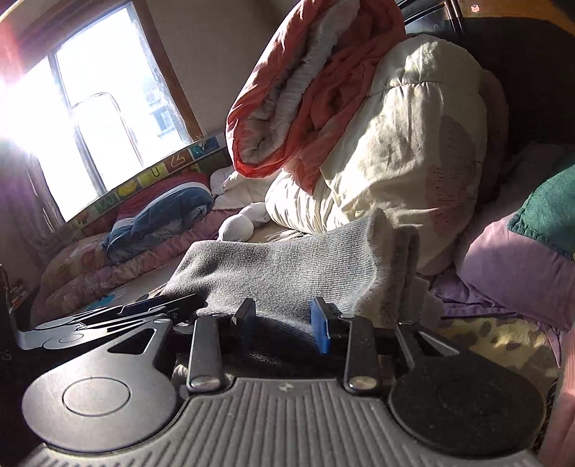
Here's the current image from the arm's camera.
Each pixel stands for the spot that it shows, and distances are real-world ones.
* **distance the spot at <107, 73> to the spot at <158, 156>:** 71.4 centimetres
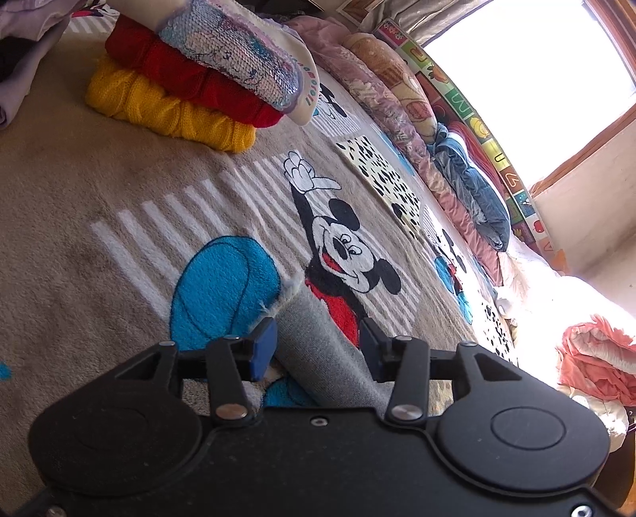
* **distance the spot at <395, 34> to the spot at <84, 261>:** 169.1 centimetres
